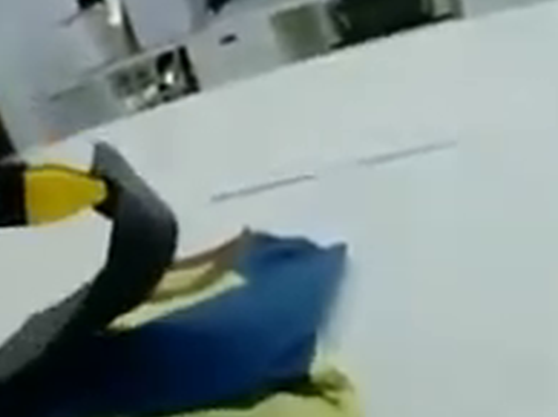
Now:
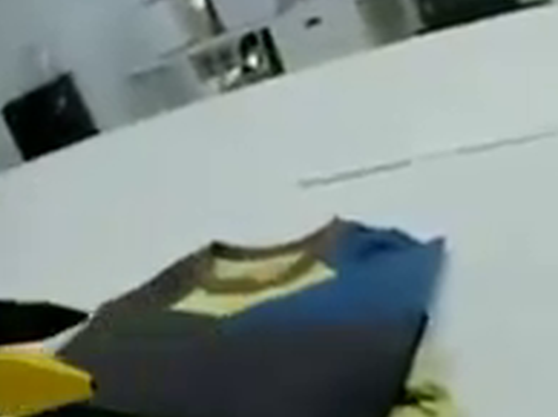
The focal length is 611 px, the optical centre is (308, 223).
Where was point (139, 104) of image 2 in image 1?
[57, 124]
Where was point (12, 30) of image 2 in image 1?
out of view
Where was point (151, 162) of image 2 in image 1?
hidden
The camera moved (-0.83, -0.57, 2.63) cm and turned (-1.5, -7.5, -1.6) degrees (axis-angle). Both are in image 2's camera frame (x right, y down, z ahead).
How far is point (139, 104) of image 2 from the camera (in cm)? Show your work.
Match in image 1: (57, 124)
Lens distortion: too large to triangulate
Depth by eye ≈ 319.4 cm
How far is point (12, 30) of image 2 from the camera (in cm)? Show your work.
Match in image 1: out of view, so can't triangulate
Depth by eye ≈ 282.1 cm
